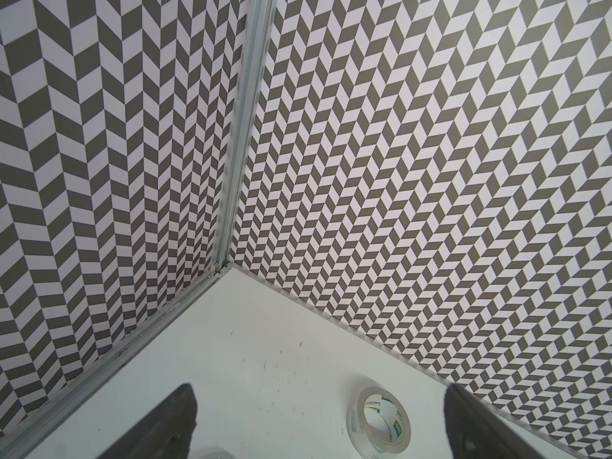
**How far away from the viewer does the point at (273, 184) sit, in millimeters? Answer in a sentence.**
The distance between the lens and the point at (273, 184) is 561 mm.

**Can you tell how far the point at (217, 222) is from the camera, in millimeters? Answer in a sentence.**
The camera sees the point at (217, 222) at a depth of 613 mm.

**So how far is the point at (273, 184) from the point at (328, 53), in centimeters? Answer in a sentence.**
The segment joining the point at (273, 184) and the point at (328, 53) has a length of 24.1 cm.

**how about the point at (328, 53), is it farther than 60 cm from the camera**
no

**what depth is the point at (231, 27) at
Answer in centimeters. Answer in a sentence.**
The point at (231, 27) lies at roughly 40.5 cm from the camera.

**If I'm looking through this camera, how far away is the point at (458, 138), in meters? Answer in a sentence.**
From the lens, the point at (458, 138) is about 0.426 m away.

